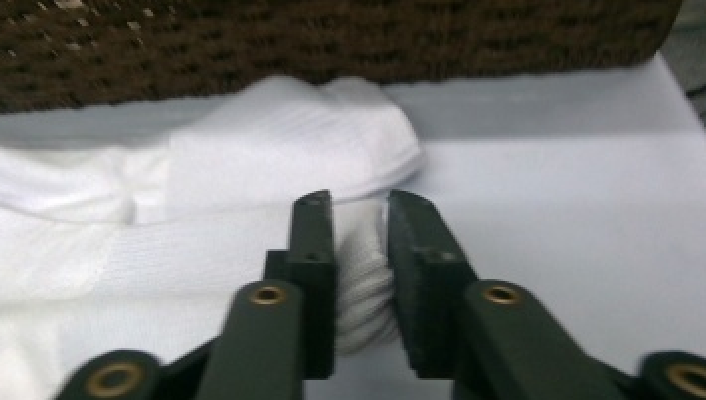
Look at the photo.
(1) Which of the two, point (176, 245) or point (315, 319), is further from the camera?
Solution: point (176, 245)
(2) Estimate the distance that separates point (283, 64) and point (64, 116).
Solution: 0.141 metres
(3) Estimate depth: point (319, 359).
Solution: 0.078 metres
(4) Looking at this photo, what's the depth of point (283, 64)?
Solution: 0.205 metres
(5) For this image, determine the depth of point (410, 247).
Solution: 0.083 metres
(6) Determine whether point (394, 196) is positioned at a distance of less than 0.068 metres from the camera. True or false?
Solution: false
